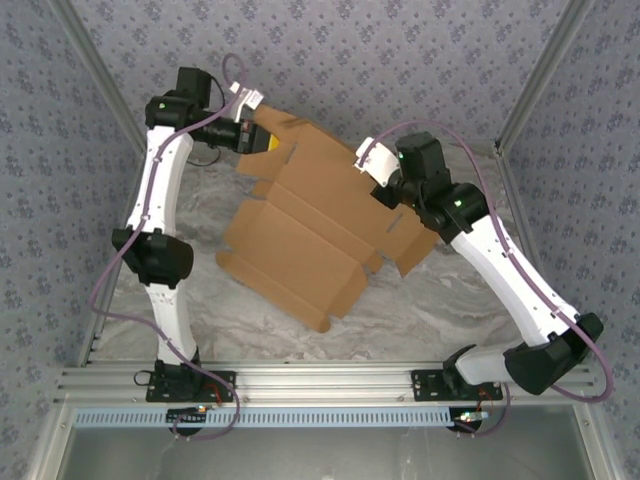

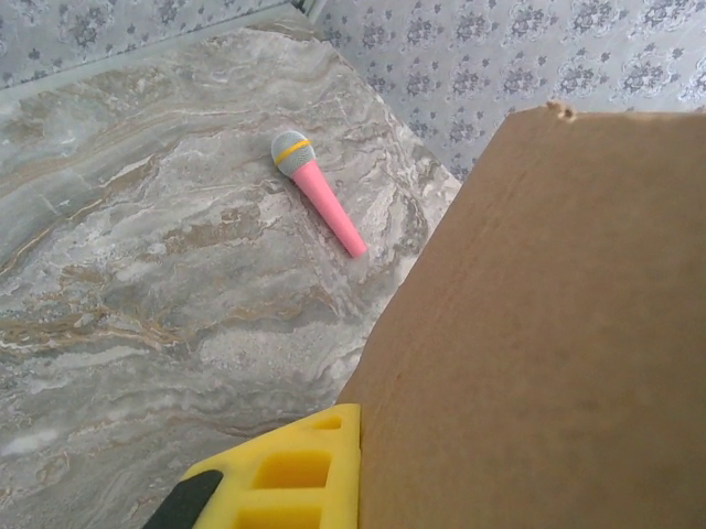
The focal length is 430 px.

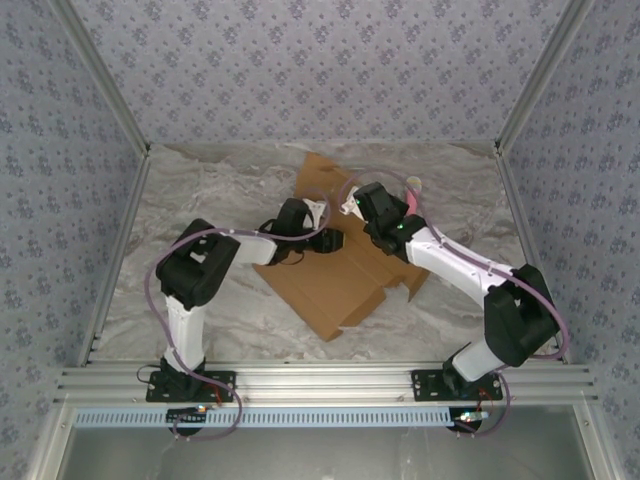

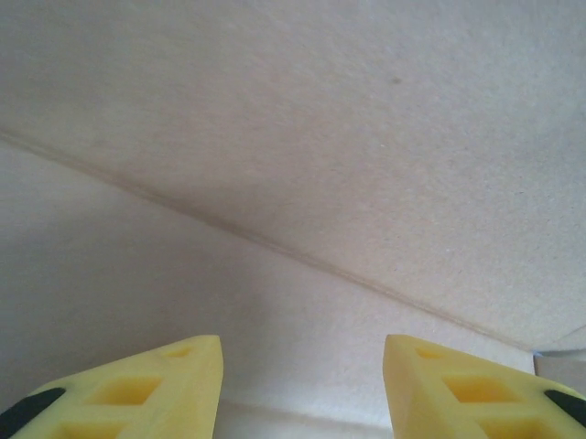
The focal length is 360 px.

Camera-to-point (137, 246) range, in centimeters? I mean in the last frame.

10.5

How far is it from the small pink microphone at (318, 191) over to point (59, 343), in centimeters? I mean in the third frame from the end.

31.1

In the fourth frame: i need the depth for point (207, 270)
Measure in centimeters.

11.6

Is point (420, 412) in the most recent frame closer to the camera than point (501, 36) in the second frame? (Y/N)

Y

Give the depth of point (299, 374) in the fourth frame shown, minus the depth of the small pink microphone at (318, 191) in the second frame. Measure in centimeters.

-41.2

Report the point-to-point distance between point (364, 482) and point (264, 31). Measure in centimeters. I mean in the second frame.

72.3

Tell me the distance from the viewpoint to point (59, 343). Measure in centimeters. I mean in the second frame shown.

34.8

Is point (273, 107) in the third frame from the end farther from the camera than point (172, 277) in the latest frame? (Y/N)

Y

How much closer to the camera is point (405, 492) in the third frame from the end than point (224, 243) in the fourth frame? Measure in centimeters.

6.3

